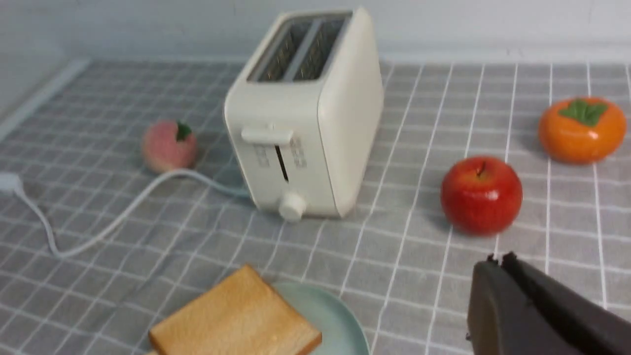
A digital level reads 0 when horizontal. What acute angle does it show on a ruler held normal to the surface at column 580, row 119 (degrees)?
roughly 84°
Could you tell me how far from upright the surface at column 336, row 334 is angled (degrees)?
roughly 82°
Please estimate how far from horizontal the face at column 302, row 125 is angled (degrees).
roughly 73°
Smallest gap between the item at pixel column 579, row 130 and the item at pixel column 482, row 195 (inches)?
roughly 3.7 inches
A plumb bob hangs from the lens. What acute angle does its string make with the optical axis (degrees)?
roughly 49°
